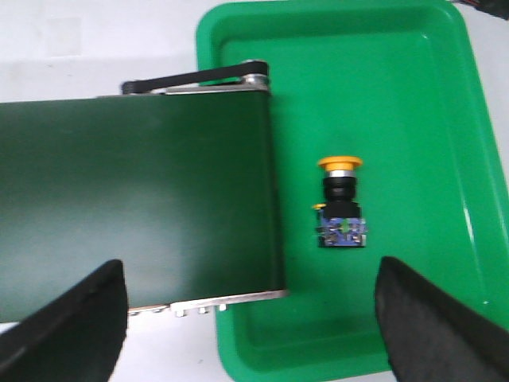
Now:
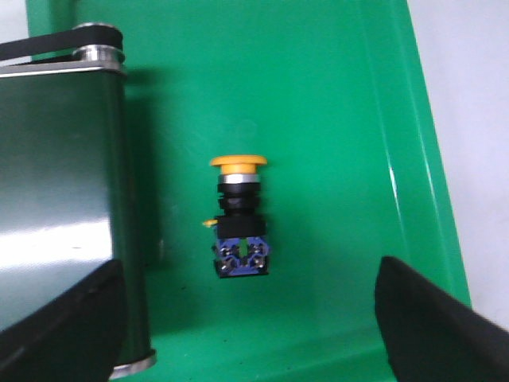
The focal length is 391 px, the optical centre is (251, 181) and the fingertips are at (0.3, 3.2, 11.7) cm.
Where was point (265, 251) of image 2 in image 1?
[362, 229]
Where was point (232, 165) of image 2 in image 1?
[336, 163]
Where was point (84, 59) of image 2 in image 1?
[246, 83]
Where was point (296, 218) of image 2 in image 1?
[383, 209]
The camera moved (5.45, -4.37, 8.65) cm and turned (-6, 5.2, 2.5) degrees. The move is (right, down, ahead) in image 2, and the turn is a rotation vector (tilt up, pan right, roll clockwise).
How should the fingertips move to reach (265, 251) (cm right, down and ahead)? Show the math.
Same point in image 1: (362, 229)
Lens distortion: small
With the camera's turn undone = (362, 229) rotated by (6, -5.2, -2.5) degrees = (325, 183)
Disparity in y = 183 − 251 = -68 px
Pixels from centre = 183 − 181 = 2 px
Depth = (focal length × move down − pixels from centre × move ahead) ÷ disparity = (391 × (-4.37) − 2 × 8.65) ÷ (-68) = (-1708.67 − 17.3) ÷ (-68) = -1725.97 ÷ (-68) = 25.4 cm
Right of the camera = (x − centre x) × depth ÷ focal length = (265 − 251) × 25.4 ÷ 391 = 0.9 cm
Down from the camera = (y − centre y) × depth ÷ focal length = (251 − 181) × 25.4 ÷ 391 = 4.5 cm
From the fingertips = (right, down, depth) − fingertips = (0.9, 4.5, 25.4) − (0.3, 3.2, 11.7) = (0.6, 1.3, 13.7) cm
Between the fingers? no
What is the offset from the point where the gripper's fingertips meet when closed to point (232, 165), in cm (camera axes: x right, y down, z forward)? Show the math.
Same point in image 1: (336, 163)
Lens distortion: small
With the camera's turn undone = (336, 163) rotated by (6, -5.2, -2.5) degrees = (298, 119)
Disparity in x = 298 − 232 = 66 px
Pixels from centre = 298 − 251 = 47 px
Depth = (focal length × move right − pixels from centre × move ahead) ÷ disparity = (391 × 5.45 − 47 × 8.65) ÷ 66 = (2130.95 − 406.55) ÷ 66 = 1724.4 ÷ 66 = 26.1 cm
Right of the camera = (x − centre x) × depth ÷ focal length = (232 − 251) × 26.1 ÷ 391 = -1.3 cm
Down from the camera = (y − centre y) × depth ÷ focal length = (165 − 181) × 26.1 ÷ 391 = -1.1 cm
From the fingertips = (right, down, depth) − fingertips = (-1.3, -1.1, 26.1) − (0.3, 3.2, 11.7) = (-1.6, -4.3, 14.4) cm
Between the fingers? no
